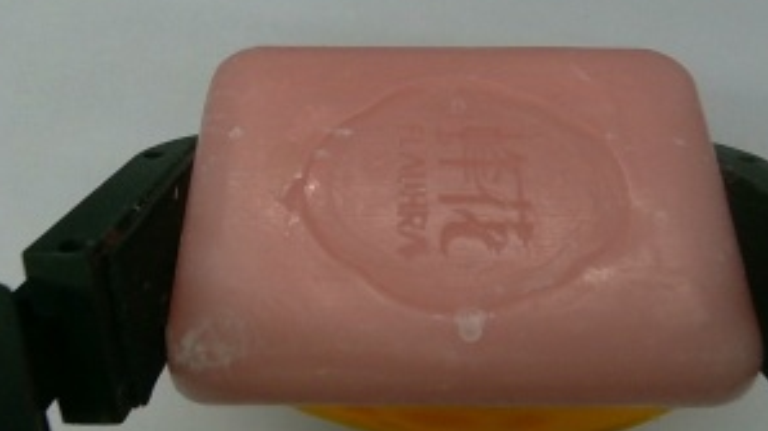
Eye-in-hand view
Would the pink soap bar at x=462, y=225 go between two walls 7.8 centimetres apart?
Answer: Yes.
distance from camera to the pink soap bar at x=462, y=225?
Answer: 7.3 centimetres.
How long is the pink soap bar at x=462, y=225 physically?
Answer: 7.4 centimetres.
